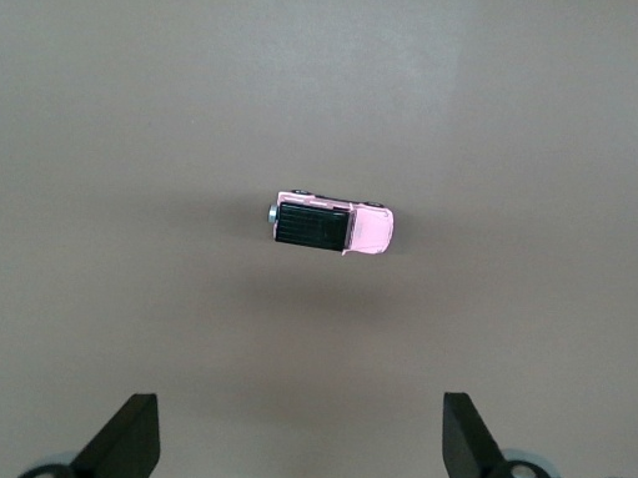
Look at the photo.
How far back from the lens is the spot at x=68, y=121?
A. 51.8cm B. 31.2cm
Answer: A.
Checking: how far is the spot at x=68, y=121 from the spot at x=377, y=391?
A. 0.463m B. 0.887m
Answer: A.
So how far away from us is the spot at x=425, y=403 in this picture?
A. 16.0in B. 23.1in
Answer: B.
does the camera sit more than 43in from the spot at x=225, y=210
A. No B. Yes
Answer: A.
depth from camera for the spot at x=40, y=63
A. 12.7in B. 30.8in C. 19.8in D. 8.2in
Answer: C.
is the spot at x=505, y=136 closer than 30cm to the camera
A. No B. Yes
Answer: A.
